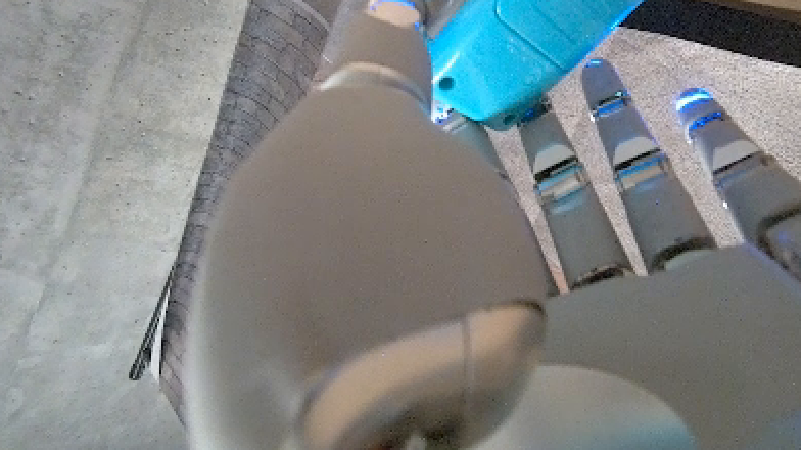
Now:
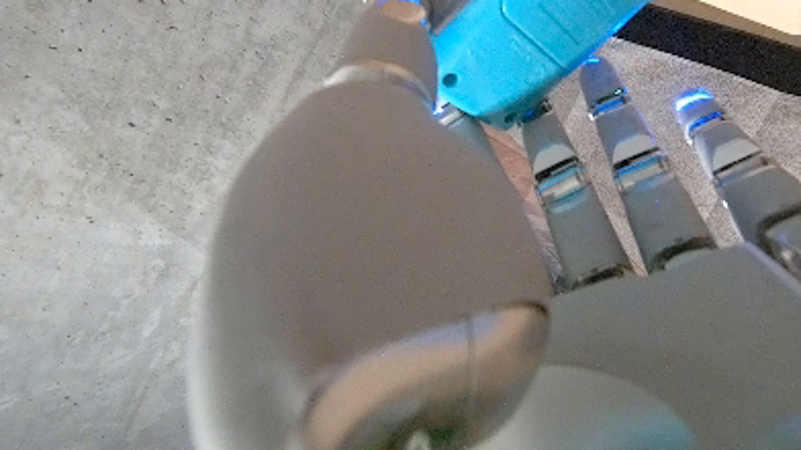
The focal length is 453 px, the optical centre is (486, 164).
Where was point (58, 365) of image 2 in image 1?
out of view
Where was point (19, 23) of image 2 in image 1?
out of view
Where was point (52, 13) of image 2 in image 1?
out of view
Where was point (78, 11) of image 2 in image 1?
out of view
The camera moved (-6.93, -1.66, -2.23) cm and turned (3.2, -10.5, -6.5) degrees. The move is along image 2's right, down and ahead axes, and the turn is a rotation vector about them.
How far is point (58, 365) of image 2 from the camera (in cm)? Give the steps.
In image 1: out of view, so can't triangulate
Estimated depth ≈ 87.3 cm
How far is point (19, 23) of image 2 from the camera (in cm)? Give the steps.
In image 1: out of view, so can't triangulate
Estimated depth ≈ 64.7 cm
